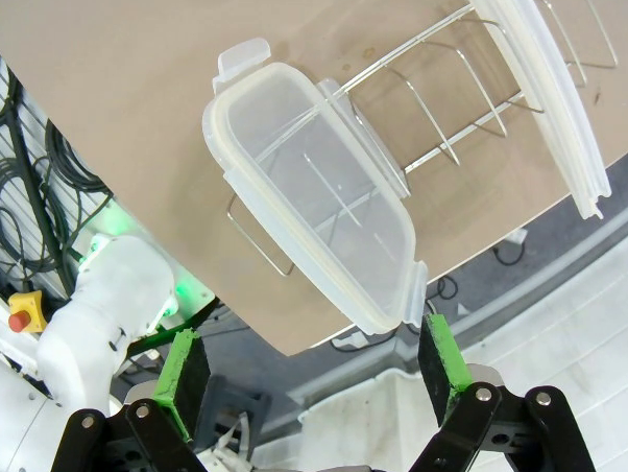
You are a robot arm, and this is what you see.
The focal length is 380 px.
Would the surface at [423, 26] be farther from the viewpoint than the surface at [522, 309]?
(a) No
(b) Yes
a

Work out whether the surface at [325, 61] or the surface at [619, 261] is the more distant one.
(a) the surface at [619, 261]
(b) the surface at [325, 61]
a

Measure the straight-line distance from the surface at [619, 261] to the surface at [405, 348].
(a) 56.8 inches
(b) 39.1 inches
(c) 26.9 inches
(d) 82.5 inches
b

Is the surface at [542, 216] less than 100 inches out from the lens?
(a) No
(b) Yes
b

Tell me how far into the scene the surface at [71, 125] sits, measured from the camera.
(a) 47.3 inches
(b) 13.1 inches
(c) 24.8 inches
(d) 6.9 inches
b

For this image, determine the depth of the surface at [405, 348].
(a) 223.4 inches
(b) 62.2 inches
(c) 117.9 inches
b

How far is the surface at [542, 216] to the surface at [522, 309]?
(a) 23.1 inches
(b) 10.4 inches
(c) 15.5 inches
c

